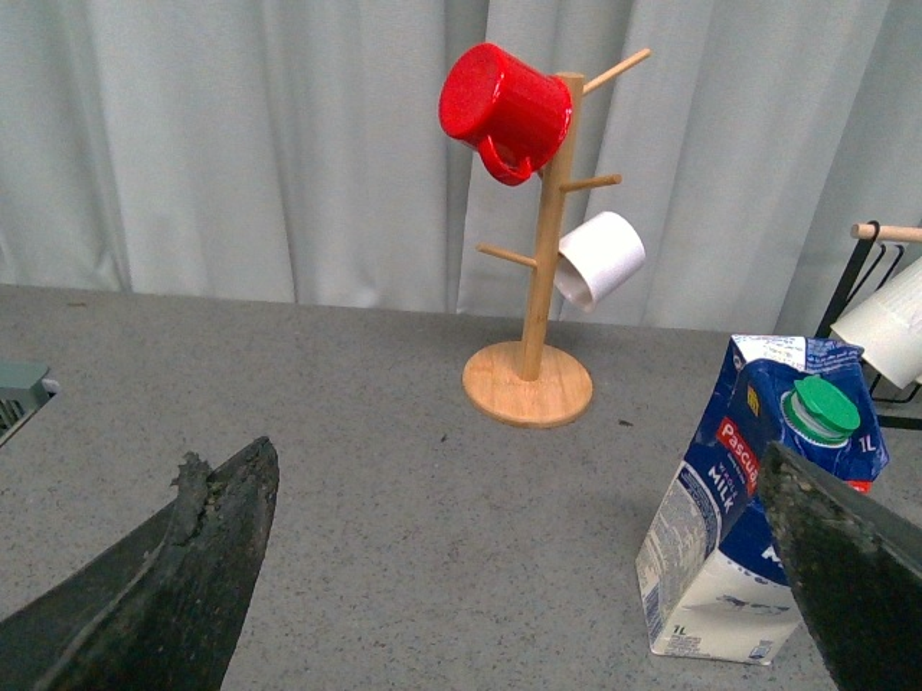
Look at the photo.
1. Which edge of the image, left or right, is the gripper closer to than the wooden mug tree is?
left
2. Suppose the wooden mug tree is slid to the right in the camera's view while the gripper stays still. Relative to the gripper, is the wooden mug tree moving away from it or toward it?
away from it
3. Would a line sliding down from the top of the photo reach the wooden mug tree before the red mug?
no
